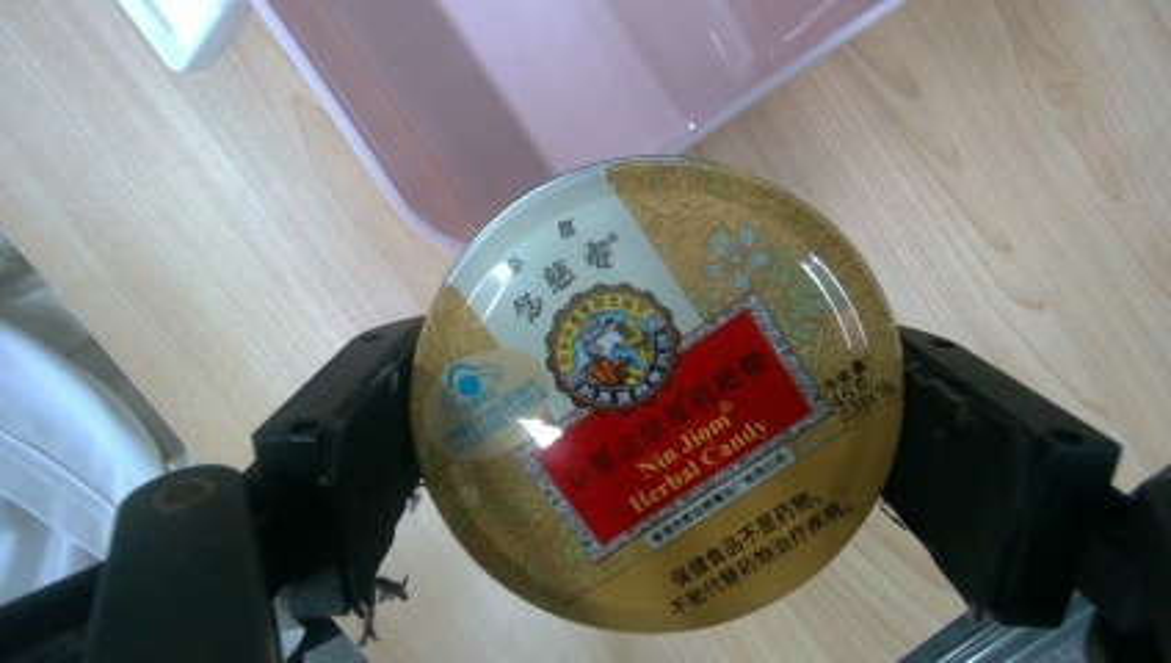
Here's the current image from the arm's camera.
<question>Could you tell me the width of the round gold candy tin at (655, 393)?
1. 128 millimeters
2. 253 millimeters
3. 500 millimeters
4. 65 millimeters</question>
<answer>4</answer>
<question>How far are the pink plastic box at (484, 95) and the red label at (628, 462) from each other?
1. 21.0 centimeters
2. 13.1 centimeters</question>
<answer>1</answer>
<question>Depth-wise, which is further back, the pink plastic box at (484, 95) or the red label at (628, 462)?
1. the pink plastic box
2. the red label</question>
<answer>1</answer>
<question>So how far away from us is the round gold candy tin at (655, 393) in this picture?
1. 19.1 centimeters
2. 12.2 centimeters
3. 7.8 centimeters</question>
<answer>3</answer>
